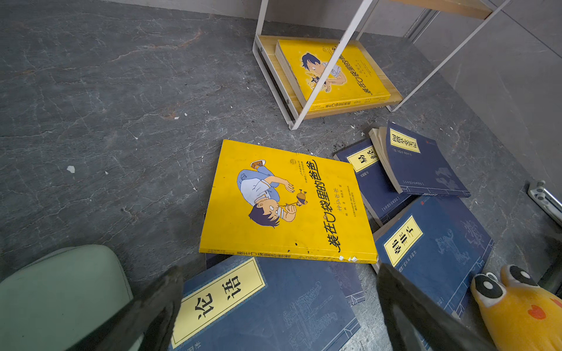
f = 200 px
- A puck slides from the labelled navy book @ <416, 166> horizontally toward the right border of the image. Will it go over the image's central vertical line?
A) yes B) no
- B
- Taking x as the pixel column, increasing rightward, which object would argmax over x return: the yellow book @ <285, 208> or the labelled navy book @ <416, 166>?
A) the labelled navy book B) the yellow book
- A
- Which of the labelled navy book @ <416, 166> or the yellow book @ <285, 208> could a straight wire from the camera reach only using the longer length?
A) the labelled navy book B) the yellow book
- A
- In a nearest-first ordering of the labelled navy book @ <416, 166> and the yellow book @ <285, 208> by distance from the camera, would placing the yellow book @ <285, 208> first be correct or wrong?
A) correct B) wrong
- A
